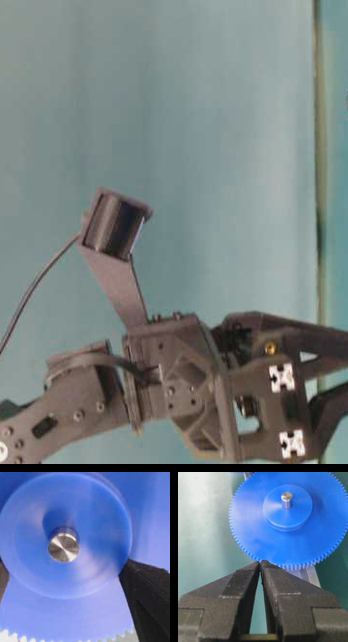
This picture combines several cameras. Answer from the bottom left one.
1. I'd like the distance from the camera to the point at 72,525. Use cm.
Roughly 15cm.
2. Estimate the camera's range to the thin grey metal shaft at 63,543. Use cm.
I'd estimate 14cm.
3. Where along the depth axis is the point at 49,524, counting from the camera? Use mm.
147mm or so.
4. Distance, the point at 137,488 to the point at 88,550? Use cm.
approx 3cm
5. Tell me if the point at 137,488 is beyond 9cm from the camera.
yes
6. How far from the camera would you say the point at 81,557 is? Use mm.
Maybe 152mm.
